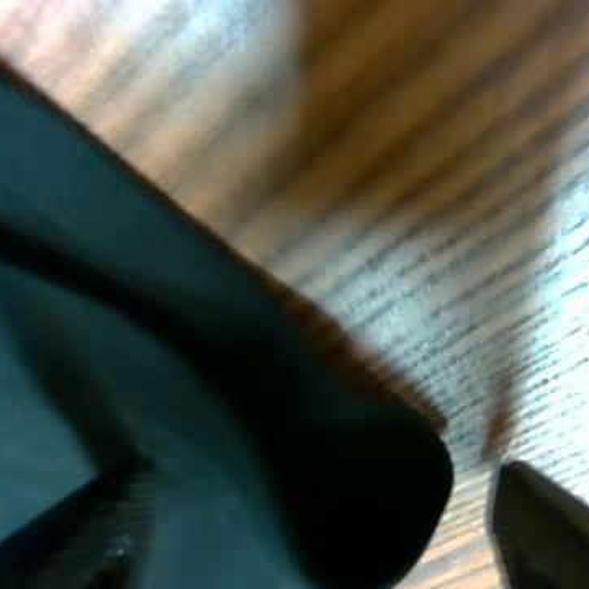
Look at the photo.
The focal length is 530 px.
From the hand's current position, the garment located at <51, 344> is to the left.
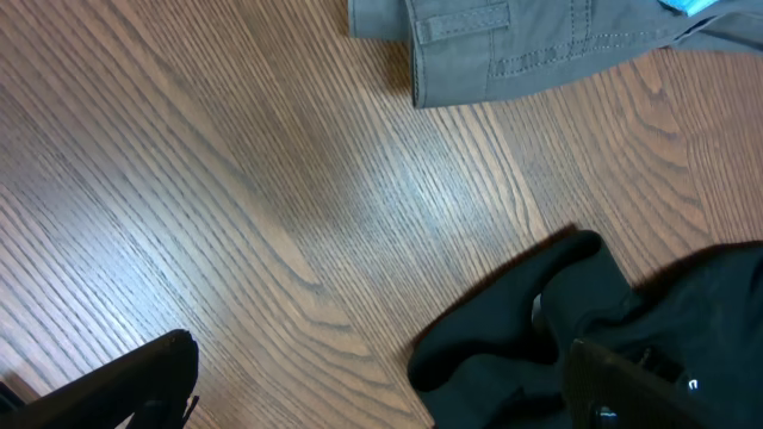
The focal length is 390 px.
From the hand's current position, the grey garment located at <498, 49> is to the right.
